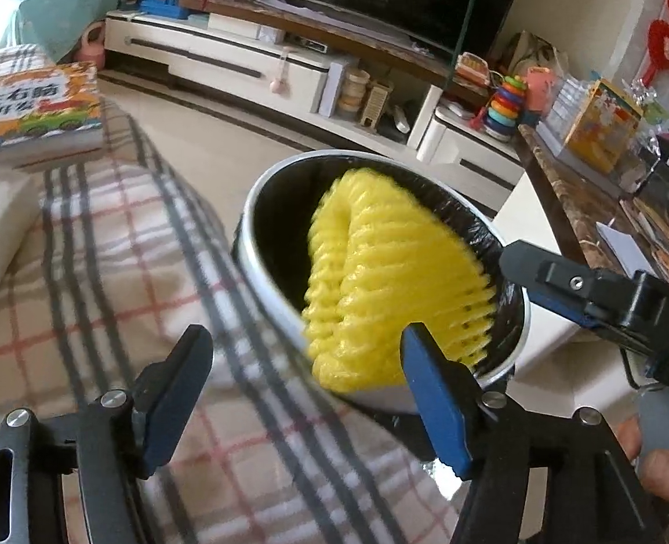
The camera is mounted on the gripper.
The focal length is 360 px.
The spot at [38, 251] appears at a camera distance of 14.9 centimetres.
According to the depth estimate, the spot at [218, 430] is 13.8 centimetres from the camera.
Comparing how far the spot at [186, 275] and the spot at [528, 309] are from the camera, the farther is the spot at [528, 309].
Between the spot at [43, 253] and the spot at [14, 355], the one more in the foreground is the spot at [14, 355].
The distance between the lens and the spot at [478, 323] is 15.5 centimetres.
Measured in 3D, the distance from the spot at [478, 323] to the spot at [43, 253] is 22.8 centimetres.
